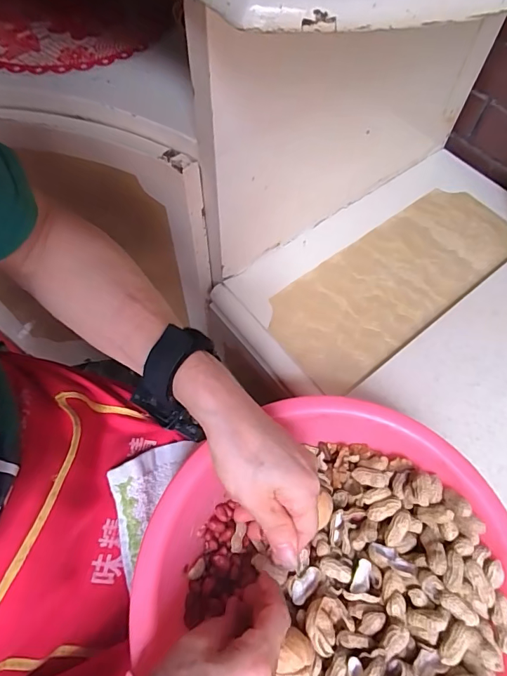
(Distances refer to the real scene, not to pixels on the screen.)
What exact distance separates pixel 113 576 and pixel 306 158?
43.7 cm

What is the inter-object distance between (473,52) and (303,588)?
619 millimetres

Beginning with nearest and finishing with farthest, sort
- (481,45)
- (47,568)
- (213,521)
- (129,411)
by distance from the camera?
(47,568) → (213,521) → (129,411) → (481,45)

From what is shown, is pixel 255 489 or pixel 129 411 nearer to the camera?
pixel 255 489

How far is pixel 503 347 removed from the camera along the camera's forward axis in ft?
1.52

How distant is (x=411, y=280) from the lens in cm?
52.4

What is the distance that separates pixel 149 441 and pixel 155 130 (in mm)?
285

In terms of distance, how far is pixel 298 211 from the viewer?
1.685 feet

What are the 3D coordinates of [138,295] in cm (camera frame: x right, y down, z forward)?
(-8.0, -2.9, 29.4)

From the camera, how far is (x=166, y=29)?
457 mm

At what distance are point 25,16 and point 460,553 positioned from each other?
648 mm

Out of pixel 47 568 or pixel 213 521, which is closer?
pixel 47 568

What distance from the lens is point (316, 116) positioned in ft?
1.30

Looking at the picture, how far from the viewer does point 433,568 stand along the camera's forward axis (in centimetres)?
28.7

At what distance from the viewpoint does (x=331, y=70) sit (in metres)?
0.35

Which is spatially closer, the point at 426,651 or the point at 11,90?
the point at 426,651

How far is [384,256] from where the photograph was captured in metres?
0.54

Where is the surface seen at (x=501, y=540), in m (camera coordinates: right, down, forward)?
(0.181, 0.148, 0.300)

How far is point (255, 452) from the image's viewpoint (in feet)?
0.86

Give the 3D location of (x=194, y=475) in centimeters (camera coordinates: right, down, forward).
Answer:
(-4.6, 10.7, 32.5)

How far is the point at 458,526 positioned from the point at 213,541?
0.622 ft

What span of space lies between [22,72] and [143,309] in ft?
0.99

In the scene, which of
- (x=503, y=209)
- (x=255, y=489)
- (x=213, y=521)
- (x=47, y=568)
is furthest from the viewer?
(x=503, y=209)
